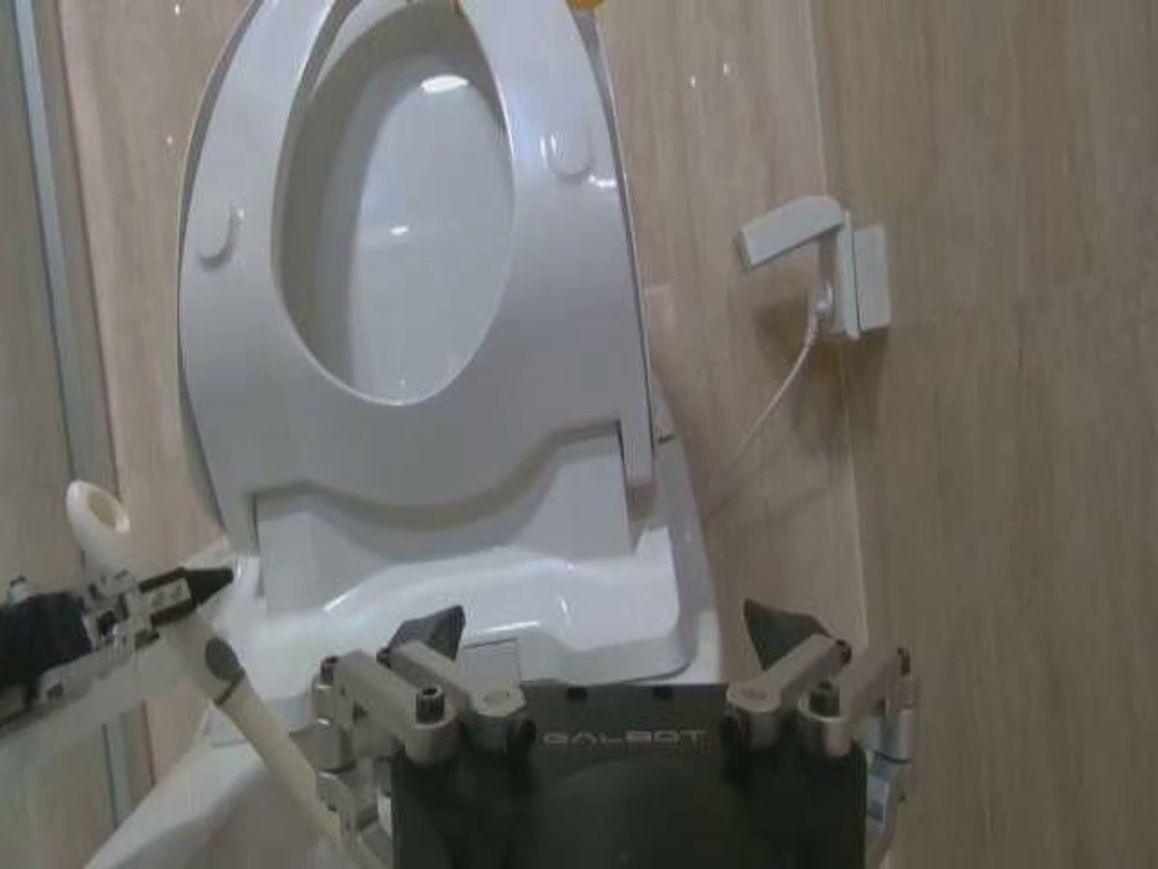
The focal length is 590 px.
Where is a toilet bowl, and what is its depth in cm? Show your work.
Pixel: (427, 424)
Edges: (184, 378), (642, 321)
Size in pixels = sqrt((642 - 184)^2 + (378 - 321)^2) = 462 px
Physical size: about 37.0 cm
Distance = focal length * physical size / size in pixels = 590 * 37.0 / 462 = 47.3 cm
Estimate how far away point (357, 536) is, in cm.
50.9
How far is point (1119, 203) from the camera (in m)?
0.361
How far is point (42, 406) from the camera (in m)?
0.801
